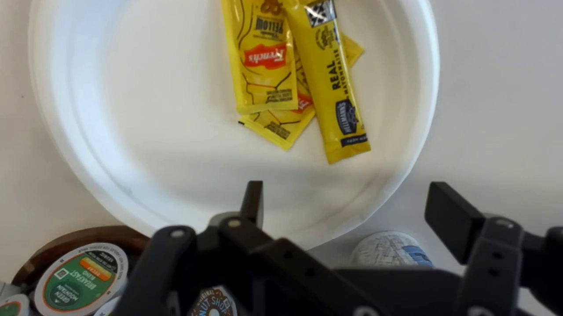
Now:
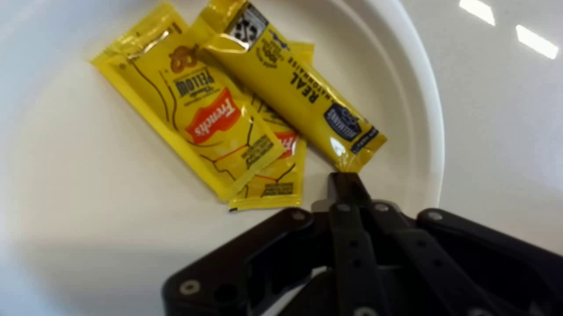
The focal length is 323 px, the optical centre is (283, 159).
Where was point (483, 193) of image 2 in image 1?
[525, 116]
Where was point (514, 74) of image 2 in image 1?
out of view
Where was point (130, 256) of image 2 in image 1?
[210, 166]
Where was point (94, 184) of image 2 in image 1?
[181, 120]
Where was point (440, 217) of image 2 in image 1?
on the gripper
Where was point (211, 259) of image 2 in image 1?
on the gripper
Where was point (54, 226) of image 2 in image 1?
[164, 147]
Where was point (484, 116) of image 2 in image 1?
[526, 36]
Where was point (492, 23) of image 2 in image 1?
out of view
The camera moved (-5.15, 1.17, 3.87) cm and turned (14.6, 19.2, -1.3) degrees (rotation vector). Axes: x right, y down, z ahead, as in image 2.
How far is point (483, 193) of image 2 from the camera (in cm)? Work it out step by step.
In image 1: (525, 116)
Lens distortion: small
Without the rotation = (525, 116) rotated by (-14.6, -19.2, 1.3) degrees = (385, 203)
Shift in x = 385 - 483 = -98 px
Pixels from centre = 385 - 283 = 102 px
Depth = (focal length * move right - pixels from centre * move ahead) / shift = (323 * (-5.15) - 102 * 3.87) / (-98) = (-1663.45 - 394.74) / (-98) = -2058.19 / (-98) = 21.0 cm
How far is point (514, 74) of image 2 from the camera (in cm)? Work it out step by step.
In image 1: out of view, so can't triangulate
Depth by eye: about 19.6 cm
